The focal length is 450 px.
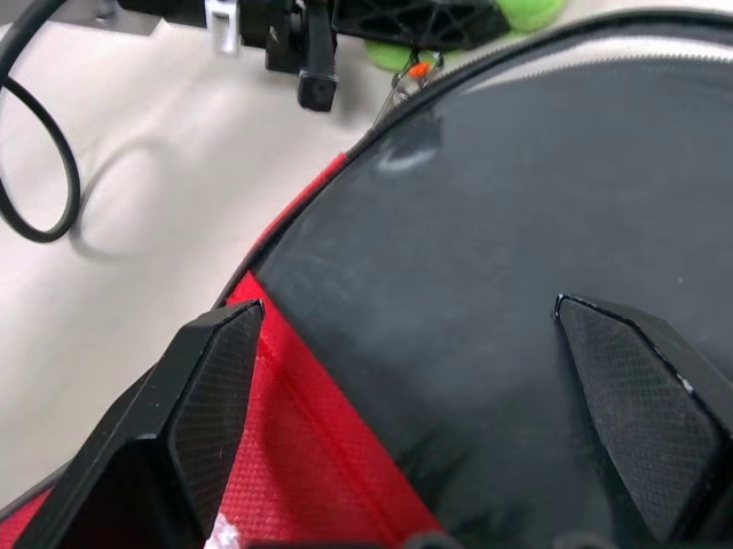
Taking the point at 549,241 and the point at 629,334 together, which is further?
the point at 549,241

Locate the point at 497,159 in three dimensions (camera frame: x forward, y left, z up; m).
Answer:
(0.129, -0.039, 0.033)

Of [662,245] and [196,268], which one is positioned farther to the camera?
[196,268]

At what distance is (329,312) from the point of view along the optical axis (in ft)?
0.388

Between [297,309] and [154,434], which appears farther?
[297,309]

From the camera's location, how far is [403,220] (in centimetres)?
12.7

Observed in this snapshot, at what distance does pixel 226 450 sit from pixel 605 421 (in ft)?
0.225

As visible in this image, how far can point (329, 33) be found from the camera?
0.568 feet

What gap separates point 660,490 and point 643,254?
65 millimetres

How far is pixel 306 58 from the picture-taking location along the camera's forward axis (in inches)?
6.73

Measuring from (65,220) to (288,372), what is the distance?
0.166m

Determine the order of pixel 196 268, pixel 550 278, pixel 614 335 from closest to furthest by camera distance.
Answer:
1. pixel 614 335
2. pixel 550 278
3. pixel 196 268

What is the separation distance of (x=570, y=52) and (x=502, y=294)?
91 mm

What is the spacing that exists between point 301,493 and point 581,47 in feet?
0.507

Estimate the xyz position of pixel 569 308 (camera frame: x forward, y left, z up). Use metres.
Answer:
(0.096, -0.045, -0.007)

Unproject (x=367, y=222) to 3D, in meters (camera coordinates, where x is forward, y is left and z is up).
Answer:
(0.129, -0.002, 0.015)

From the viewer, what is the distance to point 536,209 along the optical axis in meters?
0.119

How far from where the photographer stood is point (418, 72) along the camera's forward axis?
0.188 metres

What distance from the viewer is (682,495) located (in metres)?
0.065

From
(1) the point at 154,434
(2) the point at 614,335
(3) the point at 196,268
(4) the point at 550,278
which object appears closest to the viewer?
(1) the point at 154,434

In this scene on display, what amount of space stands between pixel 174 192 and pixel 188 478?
166mm

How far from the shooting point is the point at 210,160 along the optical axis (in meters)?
0.208

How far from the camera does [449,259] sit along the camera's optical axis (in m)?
0.119
